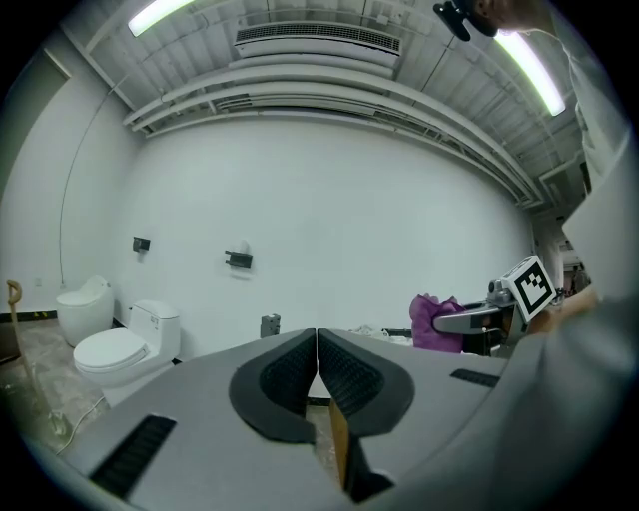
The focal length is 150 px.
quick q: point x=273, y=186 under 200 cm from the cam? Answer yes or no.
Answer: yes
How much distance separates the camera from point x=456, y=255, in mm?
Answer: 1090 mm, roughly.
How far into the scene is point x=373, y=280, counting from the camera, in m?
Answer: Maybe 1.025 m.
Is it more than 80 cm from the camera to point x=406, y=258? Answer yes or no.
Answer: yes
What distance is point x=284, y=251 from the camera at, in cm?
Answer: I'd estimate 102.0 cm.
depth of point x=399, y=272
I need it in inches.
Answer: It's about 41.1 in away.
